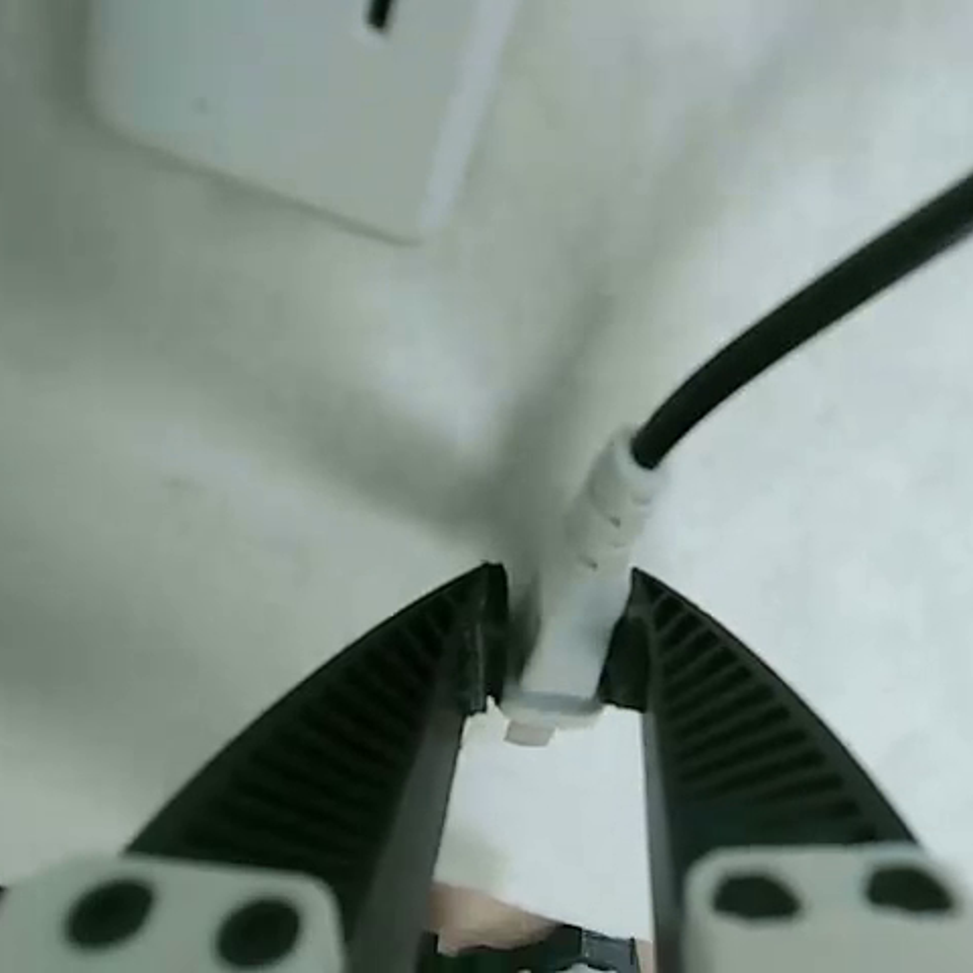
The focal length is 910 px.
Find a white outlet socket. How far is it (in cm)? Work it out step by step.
Location: (294, 104)
Endpoints: (104, 119), (481, 119)
Span in the image = 481 − 104 = 377 px
True span ≈ 2.9 cm
Depth = focal length × true span / span in the image = 910 × 2.9 / 377 = 7.0 cm
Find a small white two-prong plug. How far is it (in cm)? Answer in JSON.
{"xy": [586, 536], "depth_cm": 10.7}
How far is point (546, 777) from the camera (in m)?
0.160
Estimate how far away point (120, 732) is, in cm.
15.8
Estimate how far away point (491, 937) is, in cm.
20.5
